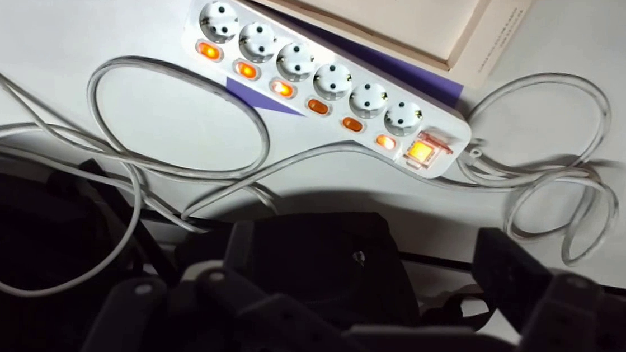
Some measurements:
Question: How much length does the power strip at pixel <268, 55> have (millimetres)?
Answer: ~313mm

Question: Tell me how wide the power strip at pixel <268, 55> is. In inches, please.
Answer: ~3in

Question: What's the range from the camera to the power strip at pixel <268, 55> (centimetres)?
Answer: ~43cm

